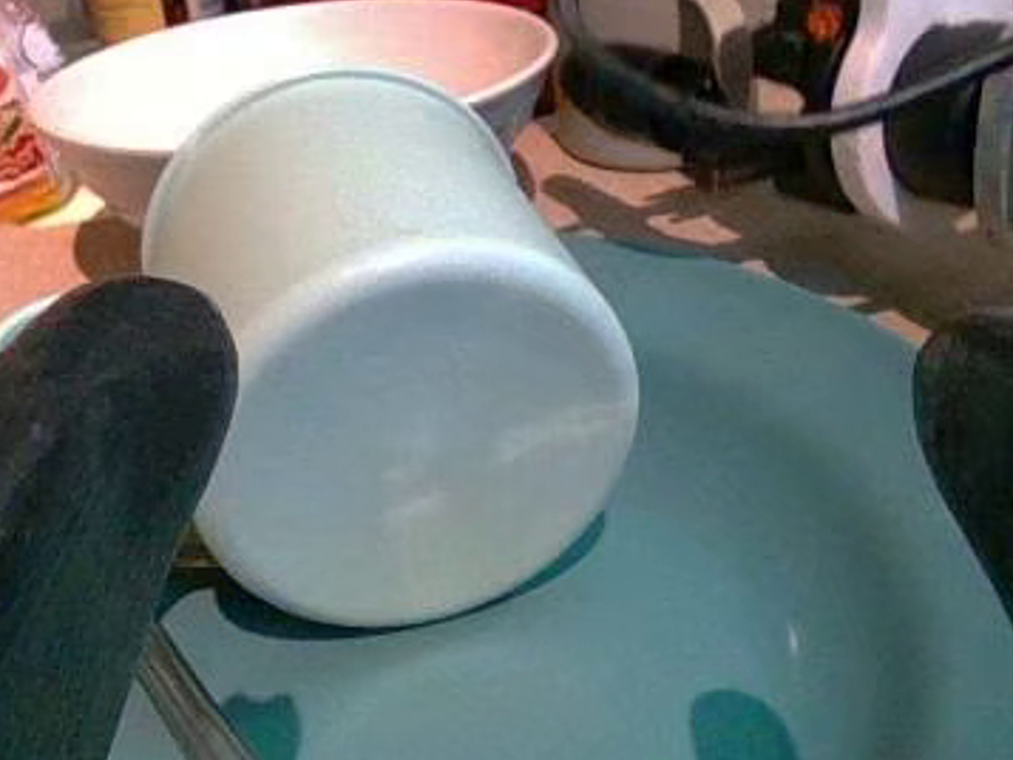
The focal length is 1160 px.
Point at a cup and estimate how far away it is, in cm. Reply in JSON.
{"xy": [432, 423], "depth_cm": 18.4}
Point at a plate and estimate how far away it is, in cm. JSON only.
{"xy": [756, 704], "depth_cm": 17.9}
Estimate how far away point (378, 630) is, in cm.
20.3
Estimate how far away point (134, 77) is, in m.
0.381
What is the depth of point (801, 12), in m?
0.298
